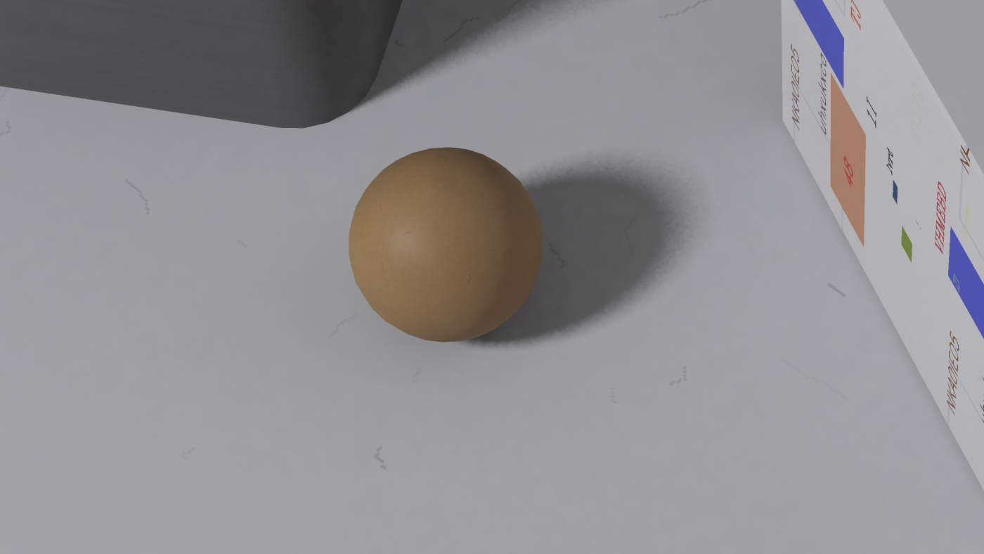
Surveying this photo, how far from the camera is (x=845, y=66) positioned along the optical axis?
0.718m

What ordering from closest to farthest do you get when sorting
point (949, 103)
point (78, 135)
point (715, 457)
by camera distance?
point (949, 103), point (715, 457), point (78, 135)

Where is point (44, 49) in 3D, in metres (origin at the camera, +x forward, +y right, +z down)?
(0.796, -0.105, -0.053)

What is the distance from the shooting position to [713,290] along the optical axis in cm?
76.1

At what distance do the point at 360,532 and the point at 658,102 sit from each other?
13.3cm

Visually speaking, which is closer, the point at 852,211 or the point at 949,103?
the point at 949,103

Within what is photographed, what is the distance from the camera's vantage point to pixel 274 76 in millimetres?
782

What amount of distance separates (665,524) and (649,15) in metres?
0.142

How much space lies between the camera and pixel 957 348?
70.7cm

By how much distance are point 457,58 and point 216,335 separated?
0.309ft

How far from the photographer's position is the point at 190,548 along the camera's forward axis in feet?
2.401

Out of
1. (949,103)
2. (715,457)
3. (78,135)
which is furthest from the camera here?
(78,135)

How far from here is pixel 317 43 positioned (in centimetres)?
77.5

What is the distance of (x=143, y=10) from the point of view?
77.4cm

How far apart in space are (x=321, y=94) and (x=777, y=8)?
4.37 inches

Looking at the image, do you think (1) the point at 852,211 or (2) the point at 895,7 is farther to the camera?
(1) the point at 852,211

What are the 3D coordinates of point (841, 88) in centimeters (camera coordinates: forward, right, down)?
(72.8, 7.5, -4.0)

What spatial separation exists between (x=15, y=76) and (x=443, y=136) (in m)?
0.104

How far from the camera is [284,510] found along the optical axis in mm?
736

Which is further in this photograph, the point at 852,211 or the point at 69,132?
the point at 69,132

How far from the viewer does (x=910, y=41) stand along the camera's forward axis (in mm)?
672

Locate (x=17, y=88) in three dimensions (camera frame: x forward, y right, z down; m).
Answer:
(0.811, -0.113, -0.045)
